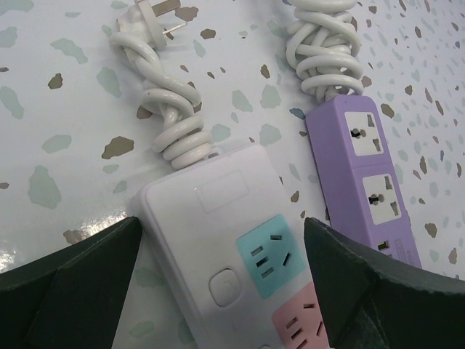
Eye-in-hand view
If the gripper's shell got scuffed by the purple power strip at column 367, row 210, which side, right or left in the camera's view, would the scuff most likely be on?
Right.

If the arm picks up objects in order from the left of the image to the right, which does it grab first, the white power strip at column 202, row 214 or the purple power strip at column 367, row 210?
The white power strip.

